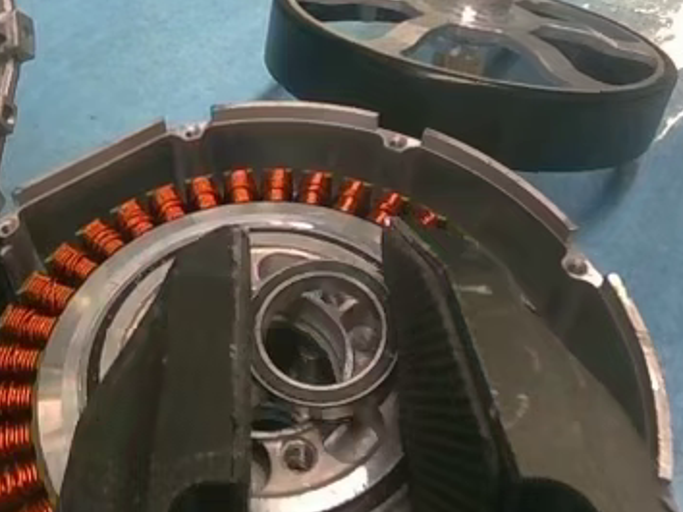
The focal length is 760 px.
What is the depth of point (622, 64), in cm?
15.1
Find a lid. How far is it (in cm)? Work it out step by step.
Position in the image: (506, 43)
Edge pixels: (275, 0), (659, 123)
Apparent span = √((659 - 275)² + (123 - 0)²) = 403 px
Real span ≈ 7.8 cm
Depth = focal length · real span / apparent span = 760 · 7.8 / 403 = 14.7 cm
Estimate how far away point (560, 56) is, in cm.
14.8
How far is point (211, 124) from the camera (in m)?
0.13
